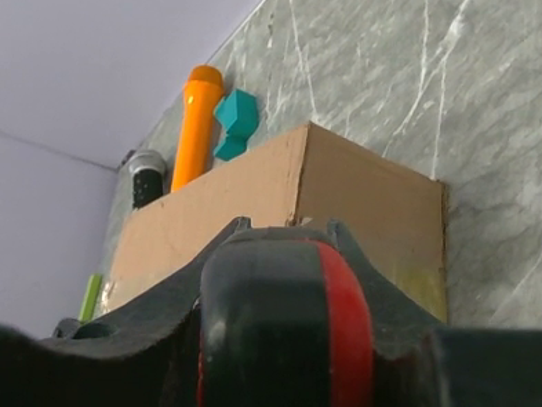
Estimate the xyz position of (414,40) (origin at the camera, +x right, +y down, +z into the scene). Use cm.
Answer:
(10.5, -11.9, 38.2)

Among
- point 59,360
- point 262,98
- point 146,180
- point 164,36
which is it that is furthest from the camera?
point 164,36

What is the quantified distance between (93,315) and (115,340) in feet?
2.780

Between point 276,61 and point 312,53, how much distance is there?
0.073 meters

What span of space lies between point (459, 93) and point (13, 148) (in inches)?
33.96

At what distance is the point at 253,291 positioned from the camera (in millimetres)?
69

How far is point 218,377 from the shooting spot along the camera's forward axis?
67mm

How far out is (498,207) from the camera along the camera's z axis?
28.0 centimetres

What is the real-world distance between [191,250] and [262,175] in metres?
0.078

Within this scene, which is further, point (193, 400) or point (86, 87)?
point (86, 87)

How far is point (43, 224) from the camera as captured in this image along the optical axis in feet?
3.105

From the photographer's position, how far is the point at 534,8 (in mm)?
295

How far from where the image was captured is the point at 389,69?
39.9 centimetres

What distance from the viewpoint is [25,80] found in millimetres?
861

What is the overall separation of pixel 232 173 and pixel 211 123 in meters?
0.343

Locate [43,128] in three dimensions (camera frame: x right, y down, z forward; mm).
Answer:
(-398, -132, 969)

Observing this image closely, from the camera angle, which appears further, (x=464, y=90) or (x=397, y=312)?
(x=464, y=90)

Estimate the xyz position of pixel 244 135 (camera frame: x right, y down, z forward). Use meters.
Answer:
(-0.027, -0.072, 0.572)

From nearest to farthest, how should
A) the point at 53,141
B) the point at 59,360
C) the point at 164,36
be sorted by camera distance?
the point at 59,360 < the point at 164,36 < the point at 53,141

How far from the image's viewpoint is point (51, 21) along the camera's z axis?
29.74 inches

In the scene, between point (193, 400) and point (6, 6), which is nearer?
point (193, 400)

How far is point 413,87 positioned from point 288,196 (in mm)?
164

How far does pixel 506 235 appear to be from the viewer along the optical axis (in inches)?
10.67
